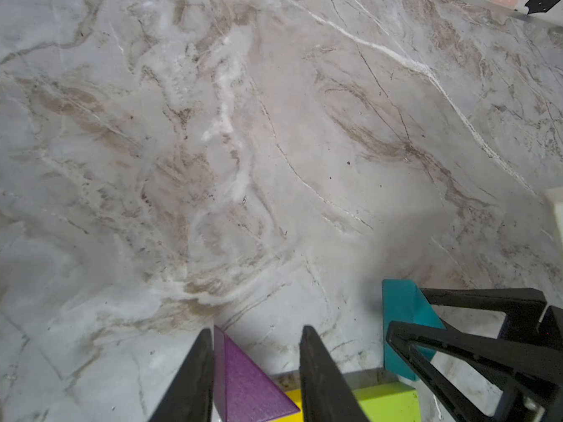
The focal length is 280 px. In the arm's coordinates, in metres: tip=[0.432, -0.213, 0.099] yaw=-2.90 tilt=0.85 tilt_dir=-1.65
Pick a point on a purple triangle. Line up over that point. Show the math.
Purple triangle: at (241, 378)
Spot straight below the gripper: (209, 316)
Gap right in the image ≈ 0.012 m
Gap up in the image ≈ -0.025 m
Image right, in the arm's axes = (cos(yaw), sin(yaw)) = (cos(-2.90), sin(-2.90)) = (-0.971, -0.239)
Image up, in the arm's axes = (-sin(yaw), cos(yaw)) = (0.239, -0.971)
Move = gap right × image right + gap up × image up = 0.012 × (-0.971, -0.239) + (-0.025) × (0.239, -0.971) = (-0.018, 0.021) m
Goal = tip + move = (0.432, -0.213) + (-0.018, 0.021) = (0.414, -0.192) m
Distance to move = √((-0.018)² + 0.021²) = 0.028 m
Lined up already (within 0.02 m)? 0.028 ≥ 0.02, so no
